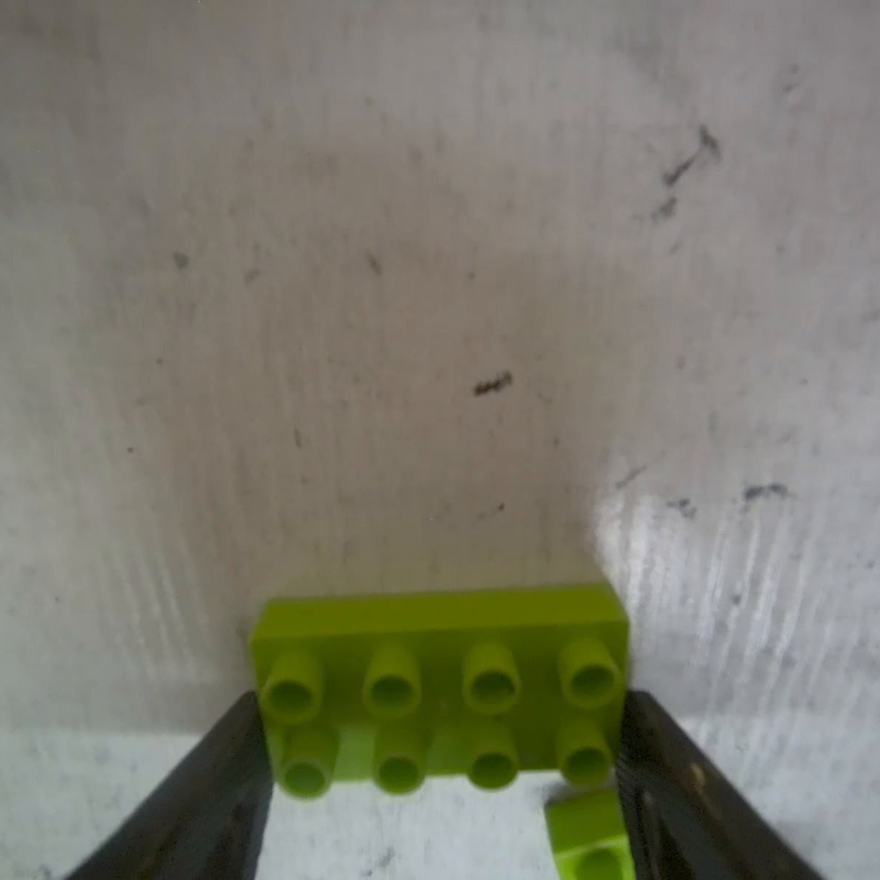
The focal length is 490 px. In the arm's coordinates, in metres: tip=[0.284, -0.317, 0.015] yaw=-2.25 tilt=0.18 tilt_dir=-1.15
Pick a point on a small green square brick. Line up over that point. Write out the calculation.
Small green square brick: at (588, 835)
Going straight down, the gripper lands at: (445, 716)
Error right in the image ≈ 0.028 m
Error up in the image ≈ -0.024 m
Image right, in the arm's axes = (cos(yaw), sin(yaw)) = (cos(-2.25), sin(-2.25)) = (-0.628, -0.778)
Image up, in the arm's axes = (-sin(yaw), cos(yaw)) = (0.778, -0.628)
Move = error right · image right + error up · image up = 0.028 · (-0.628, -0.778) + (-0.024) · (0.778, -0.628) = (-0.036, -0.007) m
New position = tip + move = (0.284, -0.317) + (-0.036, -0.007) = (0.248, -0.324) m
Distance to move = √((-0.036)² + (-0.007)²) = 0.037 m
Lined up before the move (within 0.02 m)? 0.037 ≥ 0.02, so no
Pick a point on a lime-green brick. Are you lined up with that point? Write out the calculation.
Lime-green brick: at (416, 686)
Going straight down, the gripper lands at: (445, 716)
Error right in the image ≈ -0.005 m
Error up in the image ≈ 0.018 m
Image right, in the arm's axes = (cos(yaw), sin(yaw)) = (cos(-2.25), sin(-2.25)) = (-0.628, -0.778)
Image up, in the arm's axes = (-sin(yaw), cos(yaw)) = (0.778, -0.628)
Move = error right · image right + error up · image up = -0.005 · (-0.628, -0.778) + 0.018 · (0.778, -0.628) = (0.017, -0.007) m
New position = tip + move = (0.284, -0.317) + (0.017, -0.007) = (0.301, -0.324) m
Distance to move = √(0.017² + (-0.007)²) = 0.018 m
Lined up (within 0.02 m)? 0.018 < 0.02, so yes
